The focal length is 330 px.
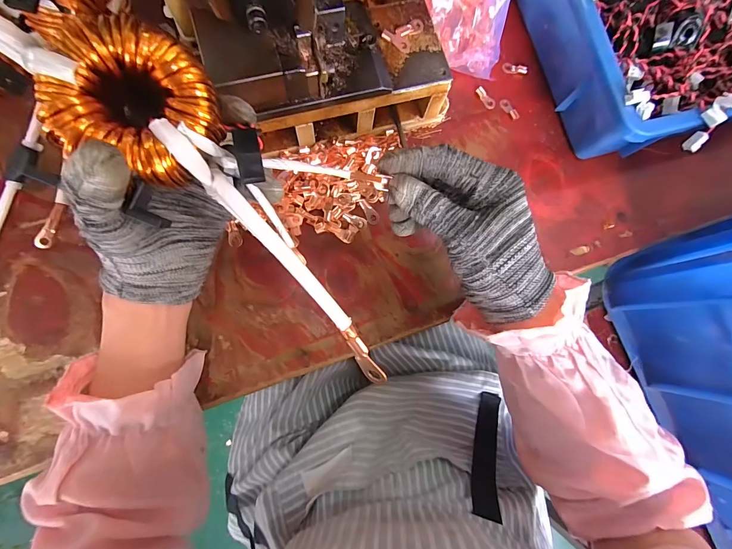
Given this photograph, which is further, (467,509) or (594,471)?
(467,509)

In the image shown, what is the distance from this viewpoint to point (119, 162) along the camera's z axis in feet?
0.48

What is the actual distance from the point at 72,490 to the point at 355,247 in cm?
25.4

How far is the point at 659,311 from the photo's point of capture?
1.101 feet

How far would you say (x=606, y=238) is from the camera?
0.33 metres

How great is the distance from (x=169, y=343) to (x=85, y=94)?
15.7 centimetres

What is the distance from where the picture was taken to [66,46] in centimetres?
15.0

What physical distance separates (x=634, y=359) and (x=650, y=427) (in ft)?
0.62

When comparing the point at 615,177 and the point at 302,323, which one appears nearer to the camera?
the point at 302,323

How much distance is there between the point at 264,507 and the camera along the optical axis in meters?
0.33

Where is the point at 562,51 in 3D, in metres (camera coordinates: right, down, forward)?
(0.187, -0.212, 0.318)

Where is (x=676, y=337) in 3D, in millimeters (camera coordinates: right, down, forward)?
(305, 62, 328)

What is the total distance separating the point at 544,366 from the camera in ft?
0.73

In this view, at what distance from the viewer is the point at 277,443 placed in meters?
0.37

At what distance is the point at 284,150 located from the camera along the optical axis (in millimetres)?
306

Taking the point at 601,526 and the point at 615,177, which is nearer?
the point at 601,526

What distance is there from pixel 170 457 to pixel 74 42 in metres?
0.25

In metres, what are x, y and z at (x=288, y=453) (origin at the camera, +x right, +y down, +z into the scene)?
(-0.082, 0.189, 0.353)

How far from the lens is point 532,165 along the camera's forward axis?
33.3 centimetres

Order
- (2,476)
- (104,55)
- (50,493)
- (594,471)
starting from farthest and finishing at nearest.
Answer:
(2,476), (594,471), (50,493), (104,55)

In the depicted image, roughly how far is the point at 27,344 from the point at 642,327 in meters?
0.58

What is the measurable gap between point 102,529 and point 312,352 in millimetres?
170

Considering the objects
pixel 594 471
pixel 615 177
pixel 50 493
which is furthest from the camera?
pixel 615 177
